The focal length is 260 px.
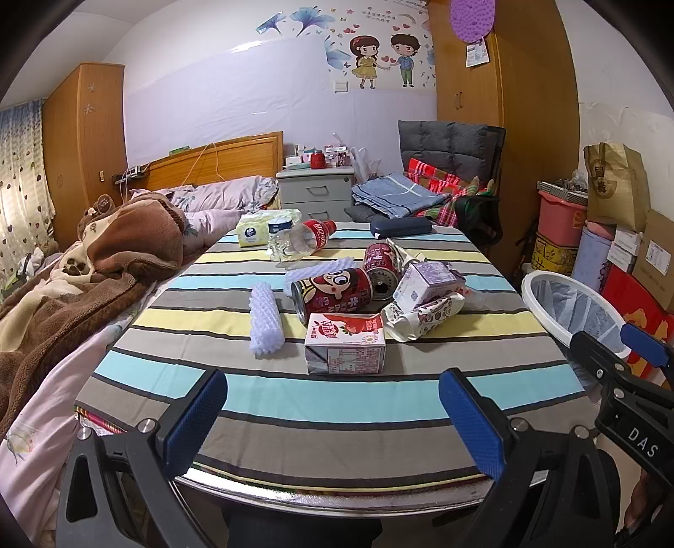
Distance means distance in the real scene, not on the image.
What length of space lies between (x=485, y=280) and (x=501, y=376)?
0.203m

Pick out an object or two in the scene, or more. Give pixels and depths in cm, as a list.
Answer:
- dark blue case (399, 226): 53.1 cm
- pink milk carton (344, 344): 21.7 cm
- tissue pack (263, 228): 50.1 cm
- striped table (337, 401): 20.6 cm
- purple carton (425, 283): 24.7 cm
- white foam roll (265, 321): 26.2 cm

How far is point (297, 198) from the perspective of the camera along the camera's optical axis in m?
1.260

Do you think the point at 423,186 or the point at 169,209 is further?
the point at 423,186

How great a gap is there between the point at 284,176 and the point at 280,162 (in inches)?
14.37

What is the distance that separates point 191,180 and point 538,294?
1961mm

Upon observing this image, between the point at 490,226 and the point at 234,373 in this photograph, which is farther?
the point at 490,226

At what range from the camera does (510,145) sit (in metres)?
0.758

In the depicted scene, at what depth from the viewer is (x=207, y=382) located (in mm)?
92

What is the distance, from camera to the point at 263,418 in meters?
0.191

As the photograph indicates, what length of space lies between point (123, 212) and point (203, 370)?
71.8 cm

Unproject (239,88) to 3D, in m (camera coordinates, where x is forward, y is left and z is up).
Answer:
(1.273, 0.659, 1.430)

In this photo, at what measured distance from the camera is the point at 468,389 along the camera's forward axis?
88mm

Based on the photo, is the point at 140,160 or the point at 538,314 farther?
the point at 140,160

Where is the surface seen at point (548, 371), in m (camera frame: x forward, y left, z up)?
(0.201, -0.233, -0.083)

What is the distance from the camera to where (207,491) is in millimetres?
130

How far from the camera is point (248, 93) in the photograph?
129.7 centimetres

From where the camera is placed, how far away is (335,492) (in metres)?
0.137
